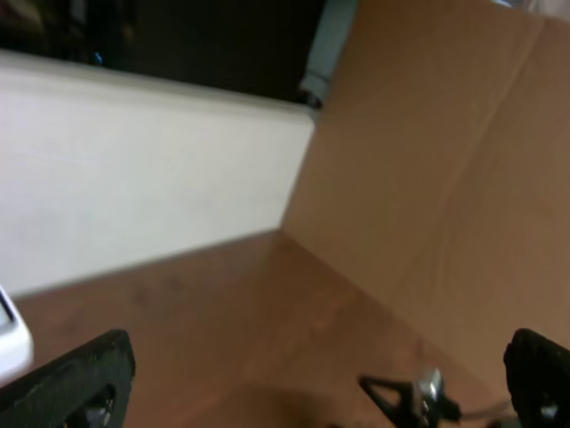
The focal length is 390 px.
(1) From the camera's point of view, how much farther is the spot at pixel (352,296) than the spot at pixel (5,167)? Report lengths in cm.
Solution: 48.3 centimetres
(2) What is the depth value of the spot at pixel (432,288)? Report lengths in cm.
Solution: 94.9 centimetres
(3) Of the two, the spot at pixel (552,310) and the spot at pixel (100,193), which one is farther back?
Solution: the spot at pixel (552,310)
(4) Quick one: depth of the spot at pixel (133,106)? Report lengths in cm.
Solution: 63.6 centimetres
